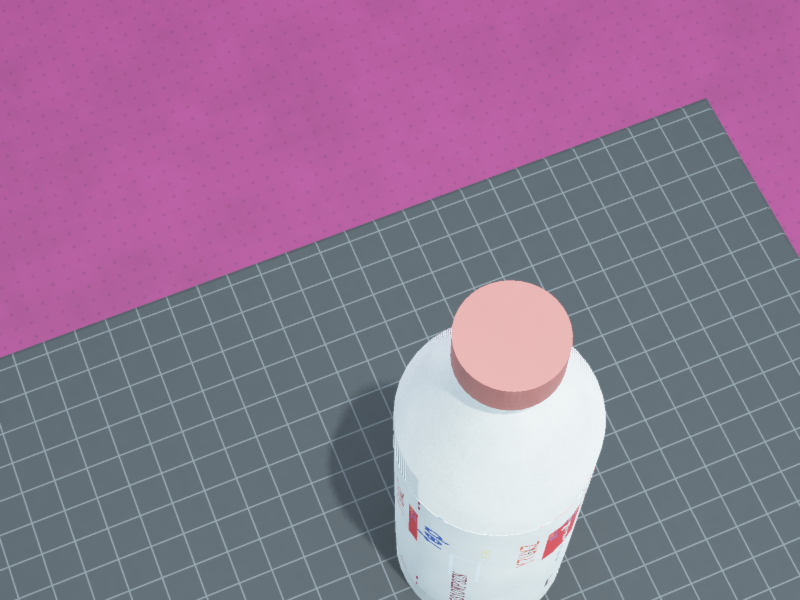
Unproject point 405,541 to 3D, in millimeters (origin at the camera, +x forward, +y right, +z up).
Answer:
(500, 2, -78)

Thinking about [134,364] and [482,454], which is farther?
[134,364]

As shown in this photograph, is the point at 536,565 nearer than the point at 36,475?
Yes

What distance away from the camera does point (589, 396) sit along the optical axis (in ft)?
1.379

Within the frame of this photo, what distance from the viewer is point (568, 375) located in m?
0.406

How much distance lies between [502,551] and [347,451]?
12.3 cm

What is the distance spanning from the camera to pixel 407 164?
1346 mm

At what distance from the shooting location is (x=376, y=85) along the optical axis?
4.529ft

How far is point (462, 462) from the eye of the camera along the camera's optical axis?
409mm

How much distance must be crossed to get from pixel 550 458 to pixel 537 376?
0.041 metres

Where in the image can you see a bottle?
(494, 448)

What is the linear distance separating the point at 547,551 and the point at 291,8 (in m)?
1.015

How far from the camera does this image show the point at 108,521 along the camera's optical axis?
55.2 centimetres

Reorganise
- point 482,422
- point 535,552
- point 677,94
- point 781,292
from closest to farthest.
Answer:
point 482,422, point 535,552, point 781,292, point 677,94

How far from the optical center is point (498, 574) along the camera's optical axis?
476mm

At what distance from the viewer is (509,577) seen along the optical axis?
0.481m

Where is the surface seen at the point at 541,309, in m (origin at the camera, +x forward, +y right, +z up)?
(0.384, 0.035, -0.002)

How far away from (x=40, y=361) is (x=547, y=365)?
0.864 ft
